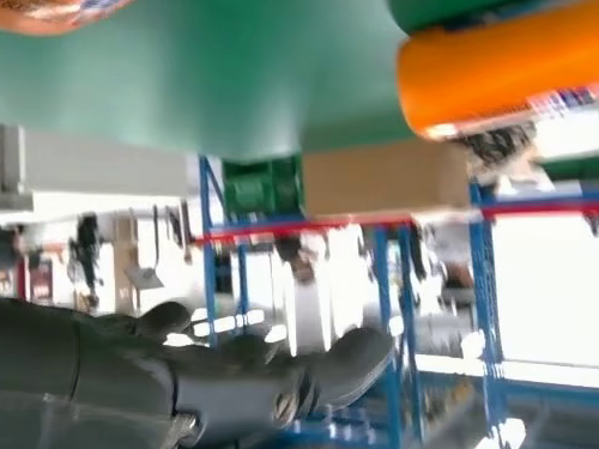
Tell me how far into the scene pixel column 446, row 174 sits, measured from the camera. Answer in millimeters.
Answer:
The distance from the camera to pixel column 446, row 174 is 813 millimeters.
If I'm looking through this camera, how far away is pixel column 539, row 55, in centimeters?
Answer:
The camera is separated from pixel column 539, row 55 by 34.0 centimeters.
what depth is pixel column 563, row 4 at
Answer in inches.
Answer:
The camera sees pixel column 563, row 4 at a depth of 13.1 inches.
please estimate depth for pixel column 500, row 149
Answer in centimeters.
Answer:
The range from the camera to pixel column 500, row 149 is 80.9 centimeters.
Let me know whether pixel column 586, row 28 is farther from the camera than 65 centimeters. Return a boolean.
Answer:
False
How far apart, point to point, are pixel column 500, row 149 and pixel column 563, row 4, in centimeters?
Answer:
Pixel column 500, row 149 and pixel column 563, row 4 sit about 49.5 centimeters from each other.
